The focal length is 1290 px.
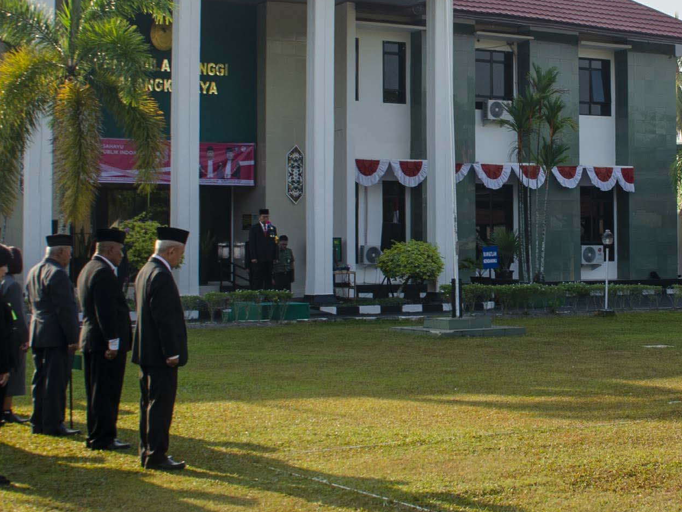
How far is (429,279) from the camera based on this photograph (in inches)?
987

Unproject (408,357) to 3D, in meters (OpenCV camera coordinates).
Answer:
(0.89, 1.30, 16.78)

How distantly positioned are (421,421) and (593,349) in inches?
288

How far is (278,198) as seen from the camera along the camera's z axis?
93.2ft

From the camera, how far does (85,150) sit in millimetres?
19363

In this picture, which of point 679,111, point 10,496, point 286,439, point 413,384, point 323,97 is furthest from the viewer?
point 679,111

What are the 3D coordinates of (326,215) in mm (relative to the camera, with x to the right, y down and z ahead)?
(-239, -769, 24712)

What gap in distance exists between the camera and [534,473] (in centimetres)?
840

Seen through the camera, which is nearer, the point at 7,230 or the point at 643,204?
the point at 7,230

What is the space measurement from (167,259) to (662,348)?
10.0m

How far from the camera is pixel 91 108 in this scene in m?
19.4

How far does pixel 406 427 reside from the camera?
10579mm

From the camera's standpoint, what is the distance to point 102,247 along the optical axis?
994 centimetres

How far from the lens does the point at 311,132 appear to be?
24598 mm

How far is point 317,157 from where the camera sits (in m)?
24.6

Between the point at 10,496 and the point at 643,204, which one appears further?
the point at 643,204

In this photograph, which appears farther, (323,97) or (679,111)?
(679,111)

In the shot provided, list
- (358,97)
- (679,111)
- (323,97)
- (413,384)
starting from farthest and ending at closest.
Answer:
(679,111)
(358,97)
(323,97)
(413,384)

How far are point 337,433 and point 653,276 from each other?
899 inches

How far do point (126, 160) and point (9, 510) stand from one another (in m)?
19.7

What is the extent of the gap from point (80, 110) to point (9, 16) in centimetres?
181

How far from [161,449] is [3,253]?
1858 millimetres

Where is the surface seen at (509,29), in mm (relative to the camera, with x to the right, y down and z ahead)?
(4017, -5406, 30375)
